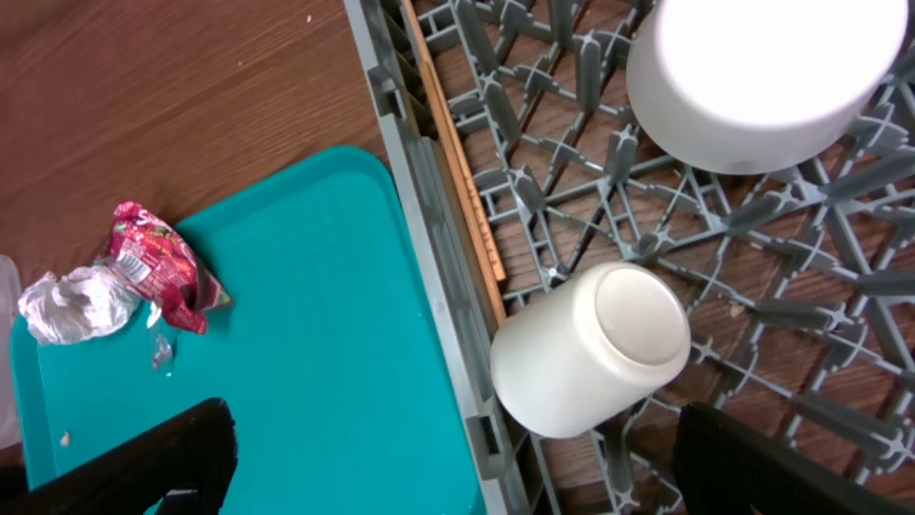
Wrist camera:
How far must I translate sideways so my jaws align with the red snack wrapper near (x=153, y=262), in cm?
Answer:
24.8 cm to the left.
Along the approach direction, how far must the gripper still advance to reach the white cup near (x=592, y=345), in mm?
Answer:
86 mm.
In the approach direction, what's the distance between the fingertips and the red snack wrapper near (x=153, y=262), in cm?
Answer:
26.8 cm.
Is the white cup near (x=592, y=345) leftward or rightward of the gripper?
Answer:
Right.
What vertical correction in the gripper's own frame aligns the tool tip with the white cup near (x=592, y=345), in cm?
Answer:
4.1 cm down.
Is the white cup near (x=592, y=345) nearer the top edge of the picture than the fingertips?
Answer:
Yes.
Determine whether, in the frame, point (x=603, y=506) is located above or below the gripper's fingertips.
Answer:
Below.
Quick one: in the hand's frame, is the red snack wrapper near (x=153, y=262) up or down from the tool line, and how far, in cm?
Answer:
9.1 cm down.
